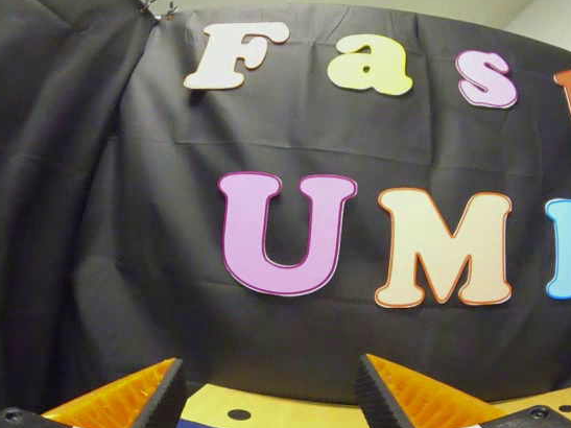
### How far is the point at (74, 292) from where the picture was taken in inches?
28.1 inches.

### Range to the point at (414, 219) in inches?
25.5 inches.

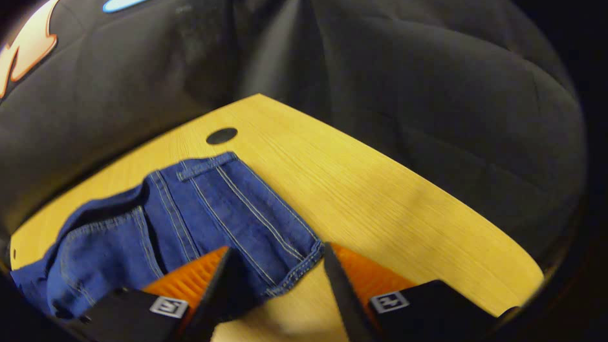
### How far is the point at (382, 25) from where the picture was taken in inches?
14.7 inches.

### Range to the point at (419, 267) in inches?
5.3 inches.

